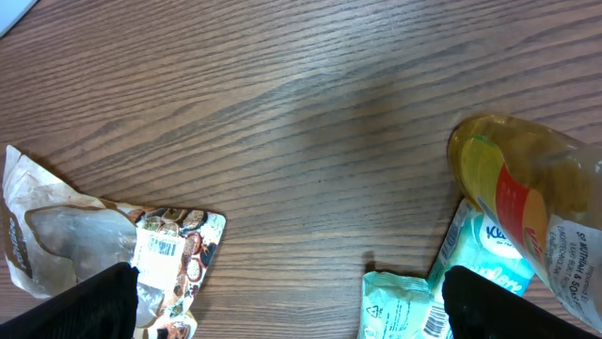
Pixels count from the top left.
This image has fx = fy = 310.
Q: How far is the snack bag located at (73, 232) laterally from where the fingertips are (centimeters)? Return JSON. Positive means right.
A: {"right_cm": -21.3}
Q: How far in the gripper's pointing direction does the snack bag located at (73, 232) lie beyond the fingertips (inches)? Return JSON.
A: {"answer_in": 6.4}
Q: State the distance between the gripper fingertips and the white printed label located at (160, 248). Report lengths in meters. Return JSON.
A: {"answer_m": 0.194}
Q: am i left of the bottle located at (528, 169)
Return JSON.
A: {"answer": true}
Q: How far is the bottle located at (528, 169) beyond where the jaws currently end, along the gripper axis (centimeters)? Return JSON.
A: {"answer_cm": 3.4}
